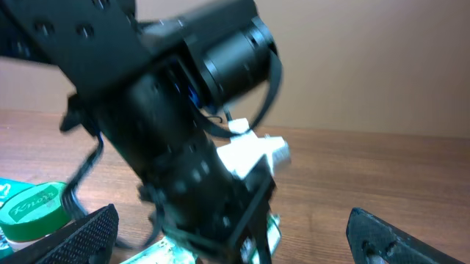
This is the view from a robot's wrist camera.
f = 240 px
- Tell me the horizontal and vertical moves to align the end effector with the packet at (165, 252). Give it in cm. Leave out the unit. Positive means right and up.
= -7.5, -16.0
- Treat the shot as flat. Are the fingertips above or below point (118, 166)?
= below
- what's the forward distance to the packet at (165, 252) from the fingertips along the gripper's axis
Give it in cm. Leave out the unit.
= 11.0
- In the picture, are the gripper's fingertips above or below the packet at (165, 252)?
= above
